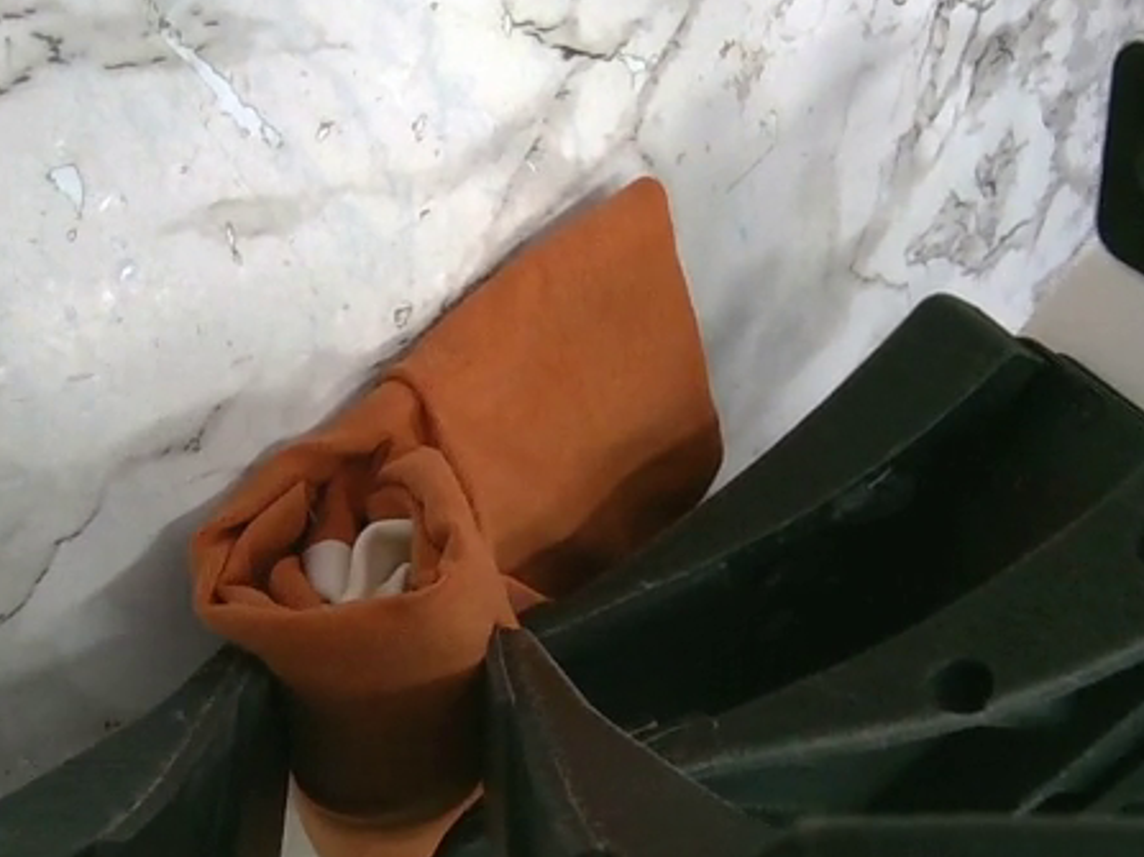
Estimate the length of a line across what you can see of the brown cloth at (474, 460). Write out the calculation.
Physical span ≈ 10.9 cm
Edges: (310, 833), (584, 213)
Span in the image = √((584 - 310)² + (833 - 213)²) = 678 px
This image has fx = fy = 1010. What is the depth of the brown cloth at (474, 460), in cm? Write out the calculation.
Distance = focal length × physical span / span in the image = 1010 × 10.9 / 678 = 16.2 cm
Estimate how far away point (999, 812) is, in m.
0.15
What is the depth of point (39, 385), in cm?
11.8
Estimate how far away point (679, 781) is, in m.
0.09
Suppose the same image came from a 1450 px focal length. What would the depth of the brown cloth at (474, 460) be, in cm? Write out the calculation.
Distance = focal length × physical span / span in the image = 1450 × 10.9 / 678 = 23.3 cm
